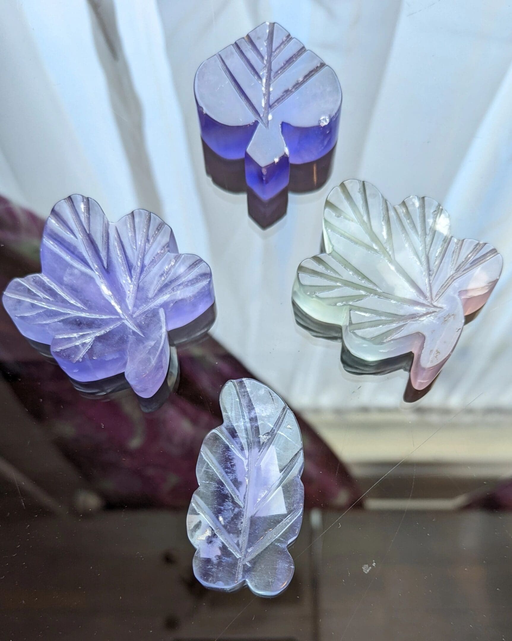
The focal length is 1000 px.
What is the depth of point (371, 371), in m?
0.16
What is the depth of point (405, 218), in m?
0.16
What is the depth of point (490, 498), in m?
0.15
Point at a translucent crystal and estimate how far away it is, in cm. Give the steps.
Position in the image: (248, 493)
Endpoints: (241, 586), (256, 382)
Apparent size = √((256 - 241)² + (586 - 382)²) = 205 px
Real size ≈ 3.0 cm
Depth = focal length · real size / apparent size = 1000 · 3.0 / 205 = 14.6 cm
